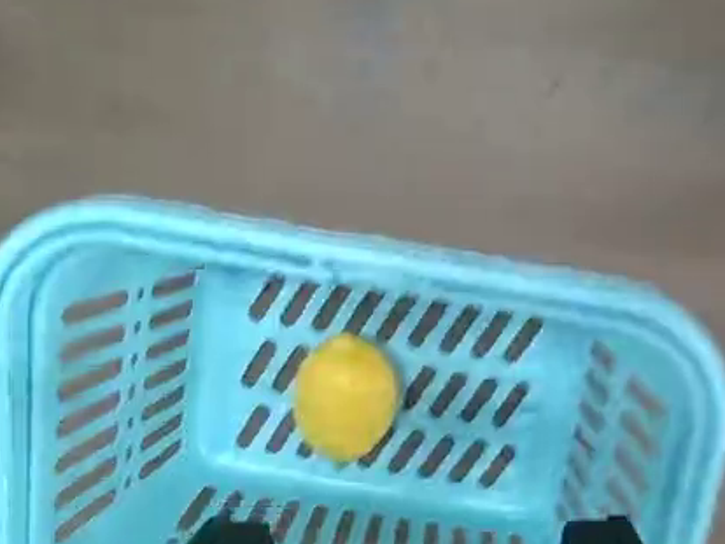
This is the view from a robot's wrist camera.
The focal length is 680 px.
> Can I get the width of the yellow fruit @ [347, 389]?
7.2 cm.
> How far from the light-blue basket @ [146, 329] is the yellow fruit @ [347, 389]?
11.9 cm.
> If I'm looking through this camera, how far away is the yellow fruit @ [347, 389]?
41.2 cm.
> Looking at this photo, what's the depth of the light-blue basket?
38.4 cm.
